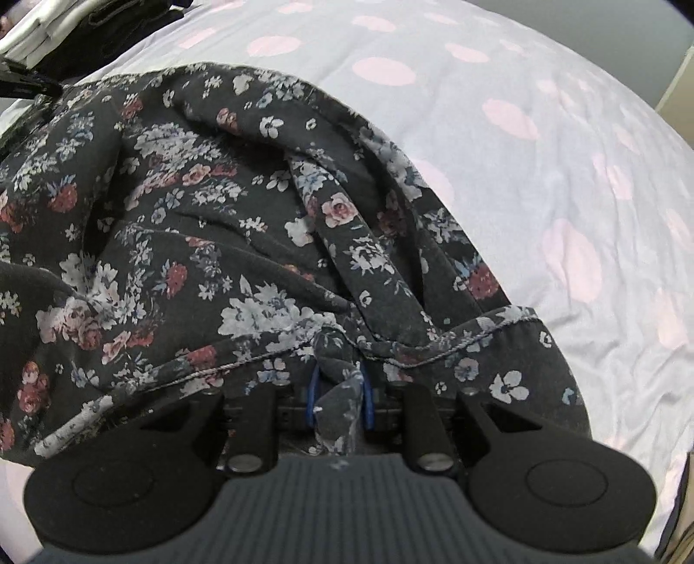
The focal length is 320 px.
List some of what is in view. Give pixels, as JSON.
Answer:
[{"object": "dark floral garment", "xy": [208, 242]}]

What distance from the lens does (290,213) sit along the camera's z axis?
220mm

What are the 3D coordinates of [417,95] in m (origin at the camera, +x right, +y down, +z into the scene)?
(0.088, -0.238, 0.326)

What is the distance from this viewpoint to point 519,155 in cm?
29.1

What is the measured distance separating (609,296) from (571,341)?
8.1 centimetres

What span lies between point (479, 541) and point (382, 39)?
0.613 metres

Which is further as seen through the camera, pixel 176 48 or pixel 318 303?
pixel 176 48

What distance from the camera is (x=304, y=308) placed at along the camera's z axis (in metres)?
0.187

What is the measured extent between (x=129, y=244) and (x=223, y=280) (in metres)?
0.093

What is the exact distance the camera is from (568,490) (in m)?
0.040

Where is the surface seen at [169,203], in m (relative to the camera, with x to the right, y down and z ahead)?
(-0.136, -0.071, 0.219)

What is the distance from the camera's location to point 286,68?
34.6 centimetres

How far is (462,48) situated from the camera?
451 mm

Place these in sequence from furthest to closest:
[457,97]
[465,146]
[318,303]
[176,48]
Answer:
[176,48] → [457,97] → [465,146] → [318,303]

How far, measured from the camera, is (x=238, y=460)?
0.056 m

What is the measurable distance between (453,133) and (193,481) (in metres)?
0.348

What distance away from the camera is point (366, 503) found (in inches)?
1.81

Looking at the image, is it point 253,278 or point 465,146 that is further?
point 465,146
